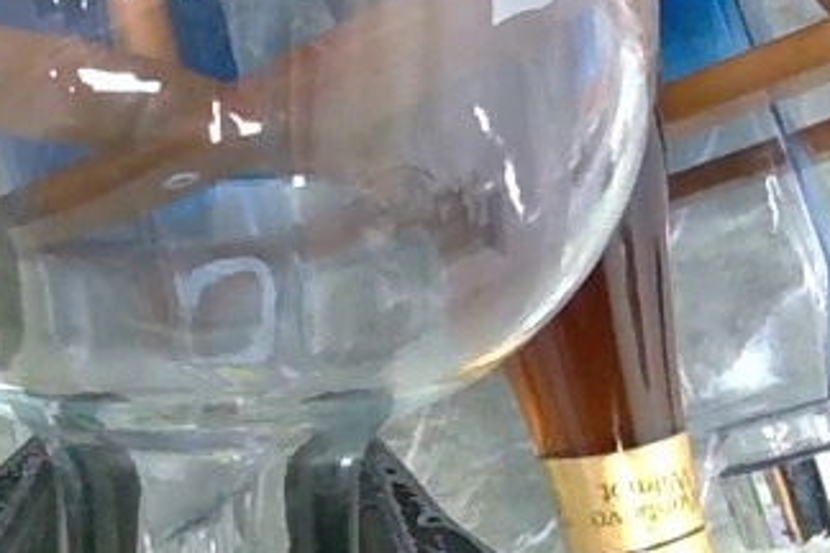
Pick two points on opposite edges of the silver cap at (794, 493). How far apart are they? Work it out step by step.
Actual size ≈ 2.2 cm
Edge pixels: (786, 456), (806, 541)
Size in the image = √((806 − 786)² + (541 − 456)²) = 87 px
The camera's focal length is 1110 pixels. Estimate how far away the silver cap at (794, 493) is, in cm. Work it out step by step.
Depth = focal length × actual size ÷ size in the image = 1110 × 2.2 ÷ 87 = 28.1 cm
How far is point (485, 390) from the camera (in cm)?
35.8
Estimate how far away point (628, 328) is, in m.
0.22
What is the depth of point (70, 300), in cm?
9.6
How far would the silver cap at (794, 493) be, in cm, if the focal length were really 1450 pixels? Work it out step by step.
Depth = focal length × actual size ÷ size in the image = 1450 × 2.2 ÷ 87 = 36.7 cm
